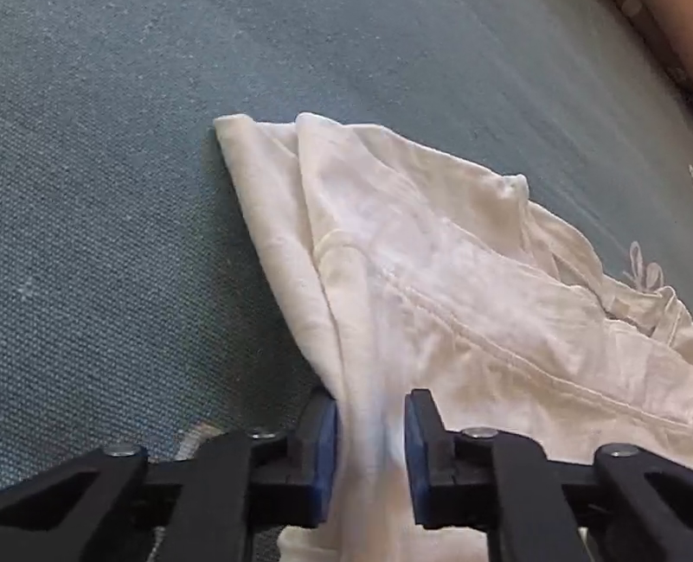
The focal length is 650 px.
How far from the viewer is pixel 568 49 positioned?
1.681 feet

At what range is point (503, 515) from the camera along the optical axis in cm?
7.7

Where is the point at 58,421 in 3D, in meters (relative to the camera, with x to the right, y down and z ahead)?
(-0.067, 0.033, 0.137)

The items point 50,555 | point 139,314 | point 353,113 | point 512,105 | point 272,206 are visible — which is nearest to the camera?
point 50,555

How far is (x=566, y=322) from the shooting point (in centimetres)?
30.2

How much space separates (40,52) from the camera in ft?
0.538

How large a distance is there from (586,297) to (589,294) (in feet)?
0.062

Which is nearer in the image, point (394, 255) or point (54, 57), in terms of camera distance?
point (54, 57)

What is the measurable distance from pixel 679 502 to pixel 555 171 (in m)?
0.332

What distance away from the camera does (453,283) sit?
0.243 meters

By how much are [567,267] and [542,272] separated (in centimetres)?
3.2

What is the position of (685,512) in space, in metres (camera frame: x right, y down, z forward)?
(0.047, 0.033, 0.078)

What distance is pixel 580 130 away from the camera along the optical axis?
44.2 cm

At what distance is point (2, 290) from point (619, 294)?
35.5cm

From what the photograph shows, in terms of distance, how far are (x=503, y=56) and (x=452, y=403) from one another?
0.875ft

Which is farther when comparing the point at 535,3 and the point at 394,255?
the point at 535,3

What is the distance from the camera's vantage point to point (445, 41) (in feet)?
1.118

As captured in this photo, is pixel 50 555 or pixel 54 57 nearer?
pixel 50 555

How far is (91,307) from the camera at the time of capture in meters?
0.153

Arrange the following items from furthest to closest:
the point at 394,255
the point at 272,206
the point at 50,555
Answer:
the point at 394,255
the point at 272,206
the point at 50,555

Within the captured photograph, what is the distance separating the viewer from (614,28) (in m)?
0.685

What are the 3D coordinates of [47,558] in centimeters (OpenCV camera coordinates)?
(-3.4, 3.2, 6.3)

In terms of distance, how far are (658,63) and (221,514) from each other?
0.925m
